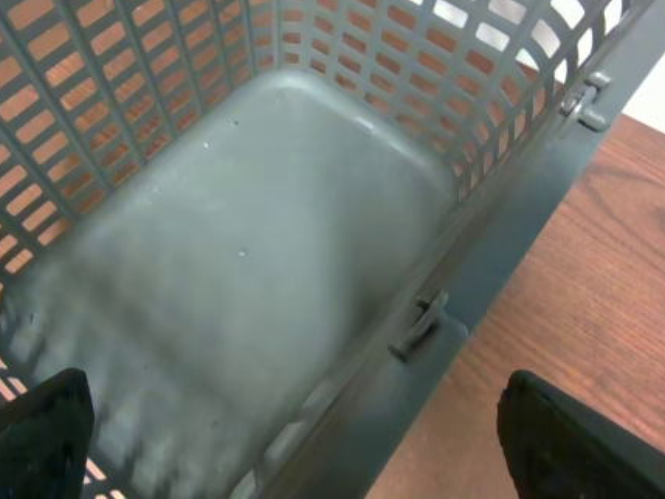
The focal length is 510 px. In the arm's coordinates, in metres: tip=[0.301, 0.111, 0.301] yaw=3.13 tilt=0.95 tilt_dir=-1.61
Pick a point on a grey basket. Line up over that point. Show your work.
Grey basket: at (268, 106)
Going straight down, the gripper lands at: (275, 467)
Error right in the picture ≈ -0.014 m
Error up in the picture ≈ 0.318 m
Picture right, in the arm's axes = (cos(yaw), sin(yaw)) = (cos(3.13), sin(3.13)) = (-1.000, 0.012)
Picture up, in the arm's axes = (-sin(yaw), cos(yaw)) = (-0.012, -1.000)
Move = error right × picture right + error up × picture up = -0.014 × (-1.000, 0.012) + 0.318 × (-0.012, -1.000) = (0.010, -0.318) m
New position = tip + move = (0.301, 0.111) + (0.010, -0.318) = (0.311, -0.207) m
Distance to move = √(0.010² + (-0.318)²) = 0.318 m
Lined up already (within 0.02 m)? 0.318 ≥ 0.02, so no
